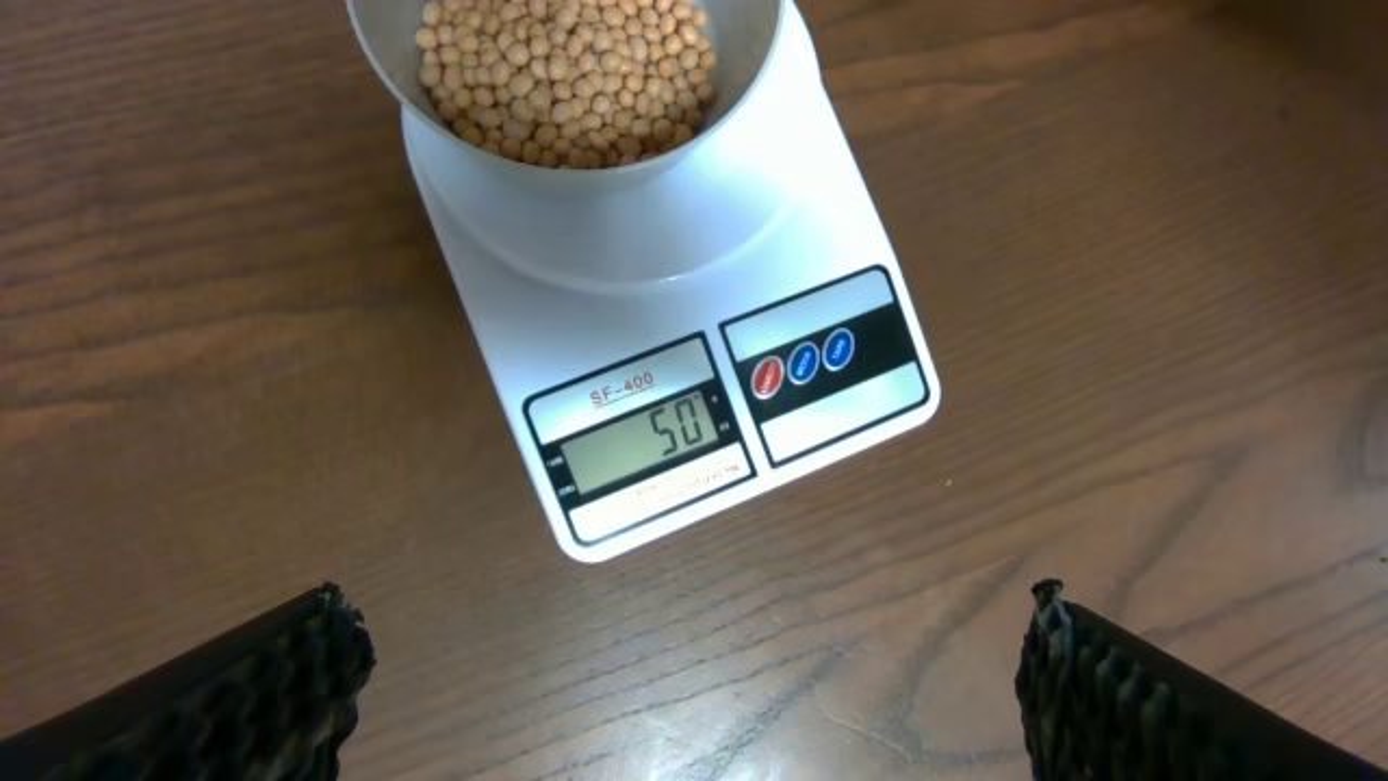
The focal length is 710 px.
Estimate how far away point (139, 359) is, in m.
0.242
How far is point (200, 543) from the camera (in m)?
0.239
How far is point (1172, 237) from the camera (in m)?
0.307
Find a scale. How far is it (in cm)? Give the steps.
Location: (682, 291)
Edge pixels: (458, 287), (842, 139)
Size in the image = sqrt((842 - 458)^2 + (287 - 139)^2) = 412 px
Real size: about 15.0 cm
Distance from the camera = focal length * real size / size in the image = 710 * 15.0 / 412 = 25.8 cm
